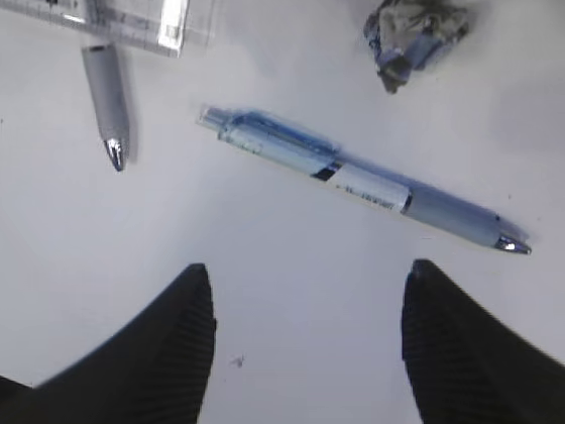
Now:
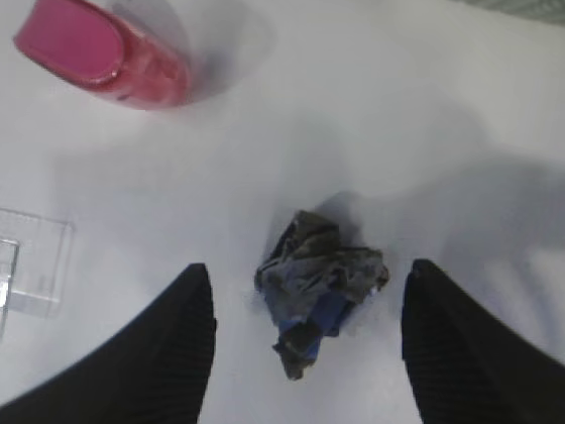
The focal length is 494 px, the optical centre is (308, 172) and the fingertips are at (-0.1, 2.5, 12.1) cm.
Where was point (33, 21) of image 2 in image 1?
out of view
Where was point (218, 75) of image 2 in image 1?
out of view
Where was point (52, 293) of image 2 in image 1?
[210, 29]
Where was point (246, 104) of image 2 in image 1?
out of view
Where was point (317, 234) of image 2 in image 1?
out of view
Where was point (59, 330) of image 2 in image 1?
[214, 57]
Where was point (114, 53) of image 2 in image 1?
out of view
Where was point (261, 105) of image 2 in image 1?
out of view
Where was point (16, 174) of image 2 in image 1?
out of view
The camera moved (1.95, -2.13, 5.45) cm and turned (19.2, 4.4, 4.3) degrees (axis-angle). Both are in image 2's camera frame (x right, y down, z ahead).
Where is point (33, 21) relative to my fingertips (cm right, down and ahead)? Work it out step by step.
In image 1: out of view, so can't triangulate
Depth ≈ 11.8 cm
Right of the camera = (x − centre x) × depth / focal length = (33 − 308) × 11.8 / 494 = -6.6 cm
Down from the camera = (y − centre y) × depth / focal length = (21 − 172) × 11.8 / 494 = -3.6 cm
From the fingertips = (right, down, depth) − fingertips = (-6.6, -3.6, 11.8) − (-0.1, 2.5, 12.1) = (-6.5, -6.1, -0.3) cm
If I closed now, would that point be between the fingertips? no
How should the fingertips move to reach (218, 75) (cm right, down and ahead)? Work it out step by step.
In image 1: out of view, so can't triangulate
Depth ≈ 14.6 cm
Right of the camera = (x − centre x) × depth / focal length = (218 − 308) × 14.6 / 494 = -2.7 cm
Down from the camera = (y − centre y) × depth / focal length = (75 − 172) × 14.6 / 494 = -2.9 cm
From the fingertips = (right, down, depth) − fingertips = (-2.7, -2.9, 14.6) − (-0.1, 2.5, 12.1) = (-2.6, -5.4, 2.5) cm
If I closed now, would that point be between the fingertips? no
